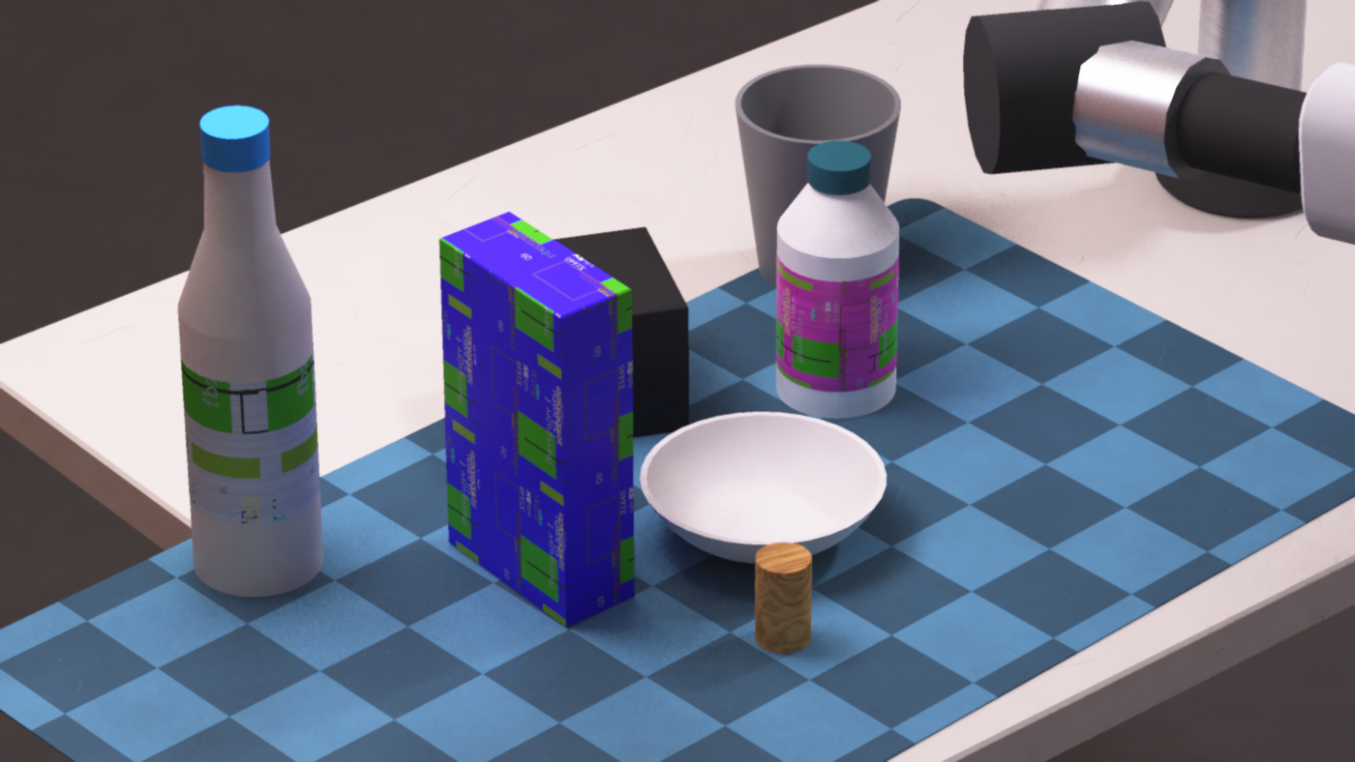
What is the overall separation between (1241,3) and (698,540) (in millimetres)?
459

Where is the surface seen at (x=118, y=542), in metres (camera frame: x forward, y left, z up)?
(3.860, 0.417, -0.121)

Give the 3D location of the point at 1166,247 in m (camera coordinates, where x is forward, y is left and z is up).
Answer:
(2.636, -0.249, 0.068)

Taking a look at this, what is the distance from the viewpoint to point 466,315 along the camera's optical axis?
2.32 metres

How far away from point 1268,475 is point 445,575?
0.40 meters

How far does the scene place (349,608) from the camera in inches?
92.77

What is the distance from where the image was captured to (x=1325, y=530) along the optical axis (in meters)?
2.41

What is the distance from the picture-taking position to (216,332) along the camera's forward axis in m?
2.29

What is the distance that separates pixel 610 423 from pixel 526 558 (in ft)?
0.28

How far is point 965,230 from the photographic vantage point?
8.690ft

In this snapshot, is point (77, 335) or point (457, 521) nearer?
point (457, 521)

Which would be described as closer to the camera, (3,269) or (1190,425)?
(1190,425)

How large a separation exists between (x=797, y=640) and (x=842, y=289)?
210 mm

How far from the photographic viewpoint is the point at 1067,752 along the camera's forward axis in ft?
11.90

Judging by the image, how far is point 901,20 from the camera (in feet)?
9.35

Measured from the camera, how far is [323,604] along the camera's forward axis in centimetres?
235.9

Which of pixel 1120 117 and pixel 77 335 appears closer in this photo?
pixel 1120 117
